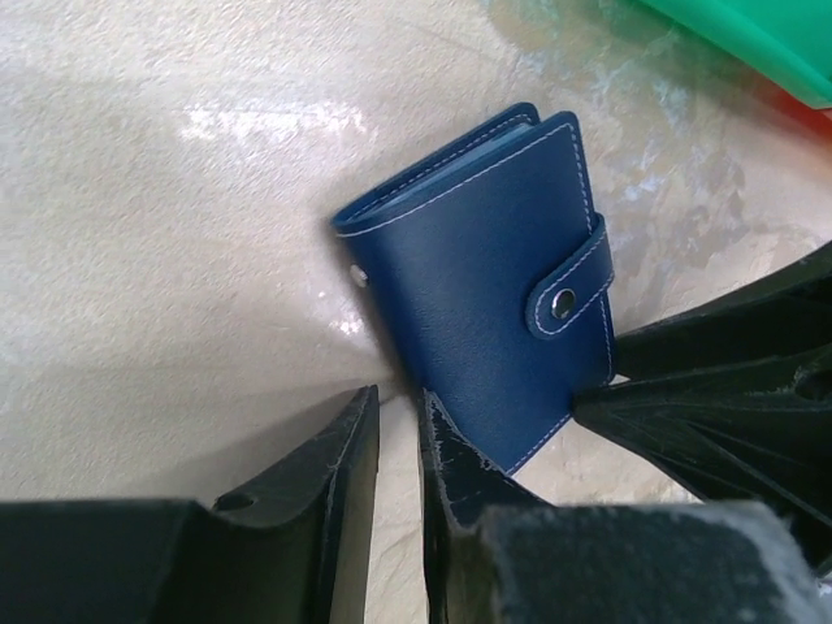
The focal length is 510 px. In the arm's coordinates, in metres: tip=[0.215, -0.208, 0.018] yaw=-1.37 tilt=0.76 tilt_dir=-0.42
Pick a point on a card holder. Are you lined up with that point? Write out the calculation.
Card holder: at (481, 246)
Spot straight below the gripper: (383, 389)
Error right in the image ≈ 0.021 m
Error up in the image ≈ 0.045 m
Image right, in the arm's axes = (cos(yaw), sin(yaw)) = (cos(-1.37), sin(-1.37)) = (0.199, -0.980)
Image up, in the arm's axes = (-sin(yaw), cos(yaw)) = (0.980, 0.199)
Move = error right · image right + error up · image up = 0.021 · (0.199, -0.980) + 0.045 · (0.980, 0.199) = (0.048, -0.012) m
New position = tip + move = (0.215, -0.208) + (0.048, -0.012) = (0.263, -0.220) m
Length of the move = √(0.048² + (-0.012)²) = 0.049 m
Lined up (within 0.02 m)? 0.049 ≥ 0.02, so no
